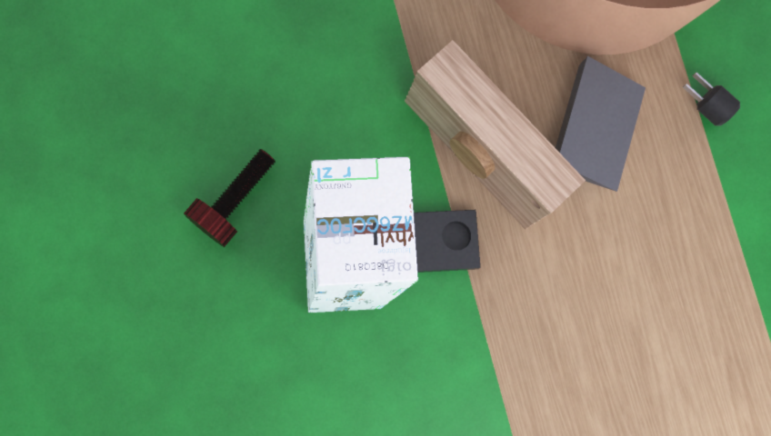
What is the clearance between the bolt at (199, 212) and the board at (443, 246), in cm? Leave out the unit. 9.4
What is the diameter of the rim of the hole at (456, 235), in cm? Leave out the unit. 2.2
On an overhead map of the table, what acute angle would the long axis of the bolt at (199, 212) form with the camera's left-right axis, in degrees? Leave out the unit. 52
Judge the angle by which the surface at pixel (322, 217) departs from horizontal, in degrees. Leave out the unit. 0
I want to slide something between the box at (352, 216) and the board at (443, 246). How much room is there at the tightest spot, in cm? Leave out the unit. 1.2
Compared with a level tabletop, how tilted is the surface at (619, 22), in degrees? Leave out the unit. 88
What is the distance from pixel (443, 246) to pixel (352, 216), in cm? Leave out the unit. 21.3
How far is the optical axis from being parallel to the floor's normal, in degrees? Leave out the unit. 11
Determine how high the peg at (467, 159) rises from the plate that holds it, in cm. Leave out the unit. 0.9
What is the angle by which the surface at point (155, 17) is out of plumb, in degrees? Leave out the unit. 90
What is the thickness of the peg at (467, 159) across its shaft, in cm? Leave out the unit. 3.8
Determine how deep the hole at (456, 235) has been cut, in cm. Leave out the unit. 0.9
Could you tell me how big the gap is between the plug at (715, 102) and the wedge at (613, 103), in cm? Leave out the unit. 2.8
